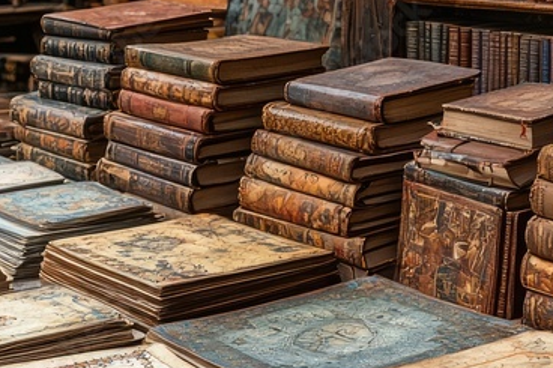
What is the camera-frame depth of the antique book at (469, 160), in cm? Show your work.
Edge pixels: (418, 151), (535, 174)
Real span across the view ≈ 21.9 cm
Span in the image = √((535 - 418)² + (174 - 151)²) = 119 px
Focal length ≈ 1340 px
Depth = focal length × real span / span in the image = 1340 × 21.9 / 119 = 246.6 cm
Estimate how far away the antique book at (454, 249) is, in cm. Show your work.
Edge pixels: (405, 181), (511, 315)
Real span across the view ≈ 32.1 cm
Span in the image = √((511 - 405)² + (315 - 181)²) = 171 px
Depth = focal length × real span / span in the image = 1340 × 32.1 / 171 = 251.5 cm
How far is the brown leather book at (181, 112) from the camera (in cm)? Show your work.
Edge pixels: (118, 106), (260, 123)
Real span across the view ≈ 33.5 cm
Span in the image = √((260 - 118)² + (123 - 106)²) = 143 px
Depth = focal length × real span / span in the image = 1340 × 33.5 / 143 = 313.9 cm
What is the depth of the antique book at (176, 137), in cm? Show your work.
Edge pixels: (105, 130), (248, 151)
Real span across the view ≈ 34.3 cm
Span in the image = √((248 - 105)² + (151 - 130)²) = 145 px
Depth = focal length × real span / span in the image = 1340 × 34.3 / 145 = 317.0 cm
